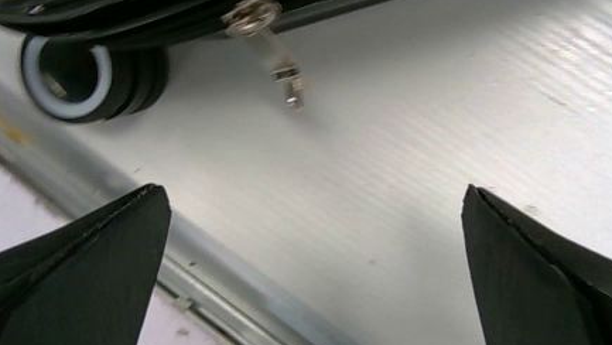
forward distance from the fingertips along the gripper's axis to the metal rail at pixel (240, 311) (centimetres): 3.4
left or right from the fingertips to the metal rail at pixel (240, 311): left
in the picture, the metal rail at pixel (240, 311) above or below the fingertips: below
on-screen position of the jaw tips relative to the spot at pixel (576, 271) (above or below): above
